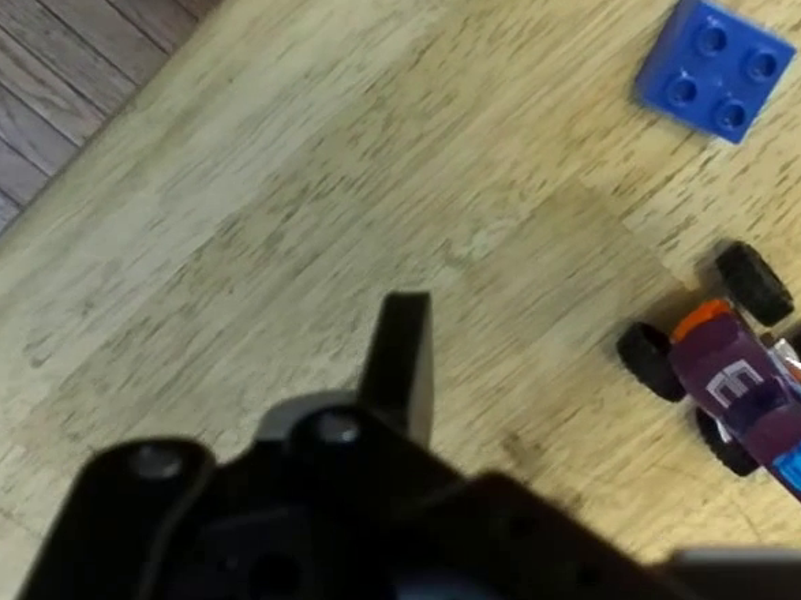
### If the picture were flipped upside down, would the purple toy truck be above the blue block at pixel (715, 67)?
yes

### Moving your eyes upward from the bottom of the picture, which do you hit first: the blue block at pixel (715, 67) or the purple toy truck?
the purple toy truck

